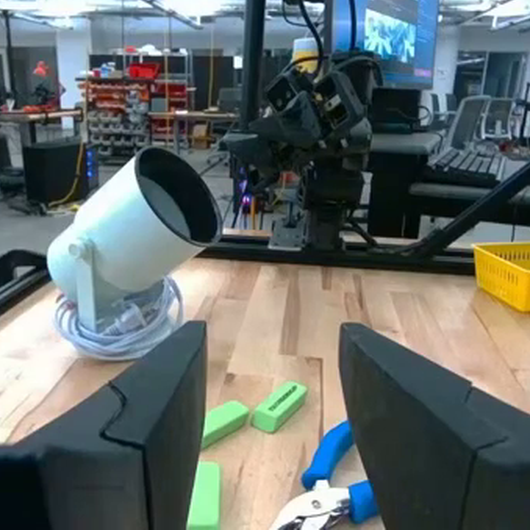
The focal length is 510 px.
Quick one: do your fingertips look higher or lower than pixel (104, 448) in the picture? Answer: Higher.
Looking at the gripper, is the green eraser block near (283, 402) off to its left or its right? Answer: Right.
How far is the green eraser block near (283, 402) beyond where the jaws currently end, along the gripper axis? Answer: 172 millimetres.
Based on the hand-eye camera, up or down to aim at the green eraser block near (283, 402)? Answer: Down.
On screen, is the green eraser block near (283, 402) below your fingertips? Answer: Yes.
